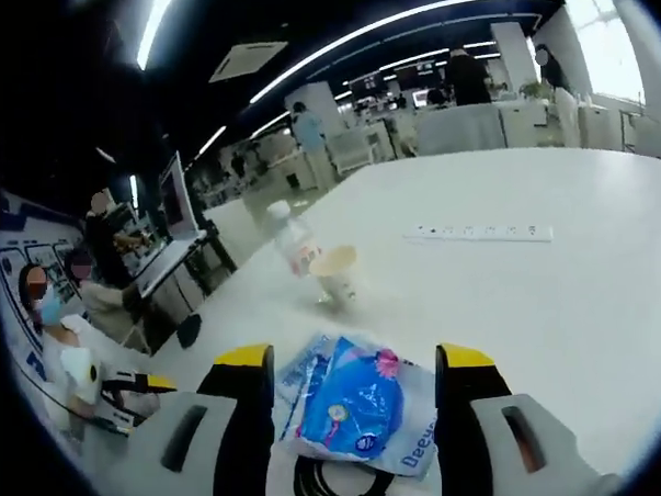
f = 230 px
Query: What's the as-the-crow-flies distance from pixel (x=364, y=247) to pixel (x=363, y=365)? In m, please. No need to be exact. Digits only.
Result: 0.29
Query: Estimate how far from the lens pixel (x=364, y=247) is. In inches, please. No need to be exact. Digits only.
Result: 19
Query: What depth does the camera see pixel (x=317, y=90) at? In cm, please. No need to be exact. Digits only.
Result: 404
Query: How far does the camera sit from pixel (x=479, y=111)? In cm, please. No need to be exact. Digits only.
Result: 77
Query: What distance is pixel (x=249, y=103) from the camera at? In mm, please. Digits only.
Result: 4103
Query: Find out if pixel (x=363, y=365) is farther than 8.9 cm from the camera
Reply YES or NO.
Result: YES.
